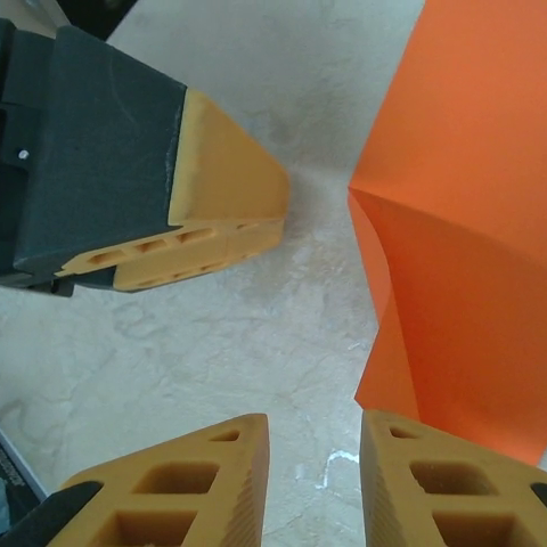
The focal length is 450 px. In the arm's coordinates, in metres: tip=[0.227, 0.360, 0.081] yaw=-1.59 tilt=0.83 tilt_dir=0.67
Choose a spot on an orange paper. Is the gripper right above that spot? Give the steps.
Orange paper: pixel (514, 199)
Going straight down, the gripper lands at: (431, 396)
Offset right in the image: about 0.029 m
Offset up in the image: about 0.061 m
Image right, in the arm's axes = (cos(yaw), sin(yaw)) = (cos(-1.59), sin(-1.59)) = (-0.019, -1.000)
Image up, in the arm's axes = (-sin(yaw), cos(yaw)) = (1.000, -0.019)
Move = offset right * image right + offset up * image up = 0.029 * (-0.019, -1.000) + 0.061 * (1.000, -0.019) = (0.060, -0.030) m
Goal = tip + move = (0.227, 0.360) + (0.060, -0.030) = (0.287, 0.330) m
Distance to move = sqrt(0.060^2 + (-0.030)^2) = 0.067 m
Lined up (within 0.02 m)? 0.067 >= 0.02, so no
